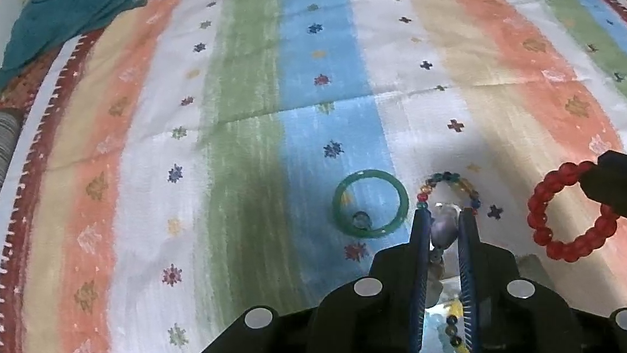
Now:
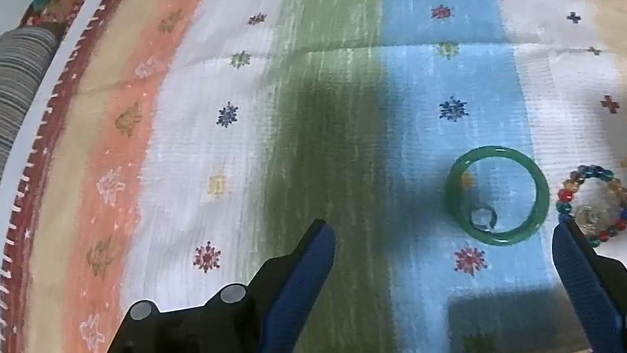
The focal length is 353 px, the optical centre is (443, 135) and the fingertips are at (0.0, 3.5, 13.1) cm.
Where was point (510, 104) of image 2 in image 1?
[374, 139]
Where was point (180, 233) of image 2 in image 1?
[149, 264]
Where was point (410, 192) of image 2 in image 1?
[308, 212]
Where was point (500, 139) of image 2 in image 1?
[368, 165]
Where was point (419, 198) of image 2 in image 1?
[315, 215]
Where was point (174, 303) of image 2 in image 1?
[151, 316]
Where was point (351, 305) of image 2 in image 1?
[276, 293]
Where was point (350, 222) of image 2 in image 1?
[269, 238]
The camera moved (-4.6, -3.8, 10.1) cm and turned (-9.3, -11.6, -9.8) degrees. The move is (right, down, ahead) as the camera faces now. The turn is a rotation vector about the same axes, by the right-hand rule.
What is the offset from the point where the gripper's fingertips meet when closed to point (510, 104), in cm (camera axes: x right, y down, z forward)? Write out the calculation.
In image 1: (374, 139)
Lens distortion: small
Without the rotation = (374, 139) rotated by (9.3, 11.6, 9.8) degrees = (451, 76)
Parallax in x = 451 − 510 = -59 px
Pixels from centre = 451 − 443 = 8 px
Depth = (focal length × move right − pixels from centre × move ahead) ÷ parallax = (353 × (-4.6) − 8 × 10.1) ÷ (-59) = (-1623.8 − 80.8) ÷ (-59) = -1704.6 ÷ (-59) = 28.9 cm
Right of the camera ≈ 5.6 cm
Down from the camera ≈ -2.6 cm
From the fingertips = (right, down, depth) − fingertips = (5.6, -2.6, 28.9) − (0.0, 3.5, 13.1) = (5.6, -6.1, 15.8) cm
Is that point where the fingertips would close? no
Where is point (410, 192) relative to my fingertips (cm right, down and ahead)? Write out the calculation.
In image 1: (308, 212)
Lens distortion: small
Without the rotation = (308, 212) rotated by (9.3, 11.6, 9.8) degrees = (381, 135)
Parallax in y = 135 − 192 = -57 px
Pixels from centre = 135 − 135 = 0 px
Depth = (focal length × move down − pixels from centre × move ahead) ÷ parallax = (353 × (-3.8) − 0 × 10.1) ÷ (-57) = (-1341.4 − 0) ÷ (-57) = -1341.4 ÷ (-57) = 23.5 cm
Right of the camera = (x − centre x) × depth ÷ focal length = (410 − 443) × 23.5 ÷ 353 = -2.2 cm
Down from the camera = (y − centre y) × depth ÷ focal length = (192 − 135) × 23.5 ÷ 353 = 3.8 cm
From the fingertips = (right, down, depth) − fingertips = (-2.2, 3.8, 23.5) − (0.0, 3.5, 13.1) = (-2.2, 0.3, 10.4) cm
Is that point where the fingertips would close? no
